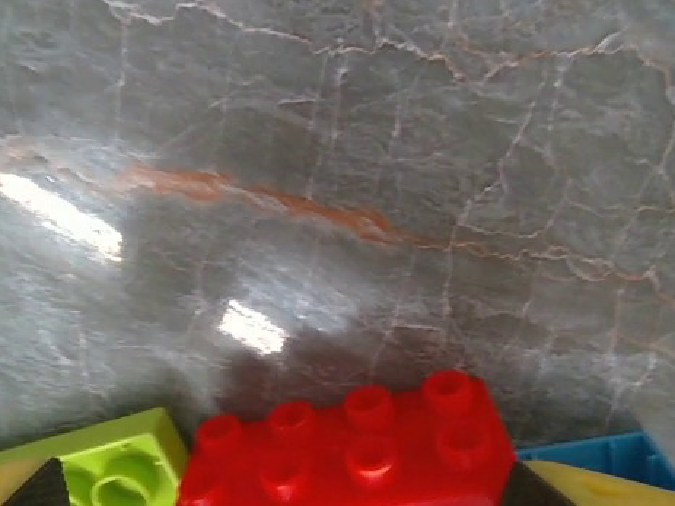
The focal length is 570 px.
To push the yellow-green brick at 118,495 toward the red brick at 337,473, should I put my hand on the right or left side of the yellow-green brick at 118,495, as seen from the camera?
Left

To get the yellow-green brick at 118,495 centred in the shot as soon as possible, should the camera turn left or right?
Left

